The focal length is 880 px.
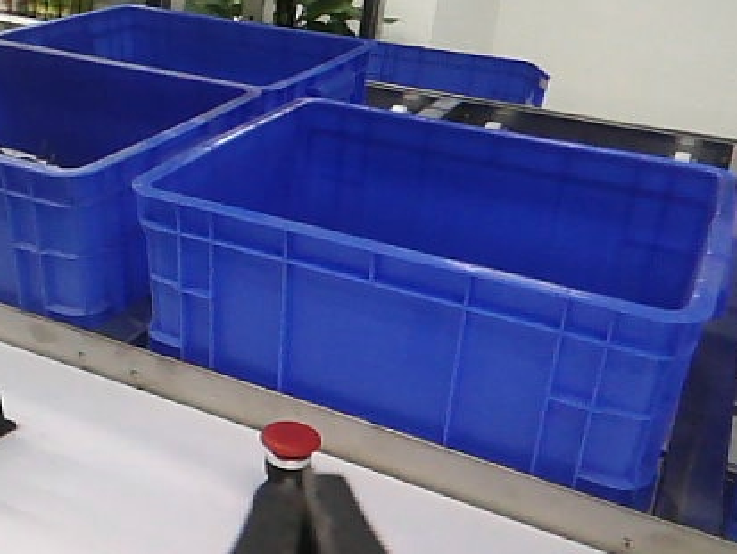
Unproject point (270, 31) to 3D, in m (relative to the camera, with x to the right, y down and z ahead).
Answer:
(-0.137, -0.341, 1.231)

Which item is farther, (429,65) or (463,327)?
(429,65)

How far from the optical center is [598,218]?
0.855 metres

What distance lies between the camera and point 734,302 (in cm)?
92.8

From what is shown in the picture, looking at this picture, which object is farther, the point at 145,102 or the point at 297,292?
the point at 145,102

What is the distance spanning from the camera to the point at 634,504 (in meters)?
0.614

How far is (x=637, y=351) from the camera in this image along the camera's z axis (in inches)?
22.21

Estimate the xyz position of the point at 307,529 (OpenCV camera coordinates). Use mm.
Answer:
(-7, 28, 96)

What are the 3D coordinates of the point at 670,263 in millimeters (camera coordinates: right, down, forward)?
(276, -12, 844)

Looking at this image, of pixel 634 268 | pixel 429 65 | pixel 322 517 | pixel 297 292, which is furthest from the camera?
pixel 429 65

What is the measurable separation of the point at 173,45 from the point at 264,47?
15.2 centimetres

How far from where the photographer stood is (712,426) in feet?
2.348

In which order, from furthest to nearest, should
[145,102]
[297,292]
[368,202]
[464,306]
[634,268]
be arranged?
[145,102] → [368,202] → [634,268] → [297,292] → [464,306]

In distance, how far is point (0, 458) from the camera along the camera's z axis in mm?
606

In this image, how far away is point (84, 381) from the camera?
28.87 inches

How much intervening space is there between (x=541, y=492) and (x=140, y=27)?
3.201ft

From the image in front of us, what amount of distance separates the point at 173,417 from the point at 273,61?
2.246 feet

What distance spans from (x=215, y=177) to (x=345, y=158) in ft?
0.630

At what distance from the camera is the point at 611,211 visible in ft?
2.785

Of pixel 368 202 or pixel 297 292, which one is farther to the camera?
pixel 368 202

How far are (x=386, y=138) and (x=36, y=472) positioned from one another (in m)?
0.487

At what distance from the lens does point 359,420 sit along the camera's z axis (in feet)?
2.174

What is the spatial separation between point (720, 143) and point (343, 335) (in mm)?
1015
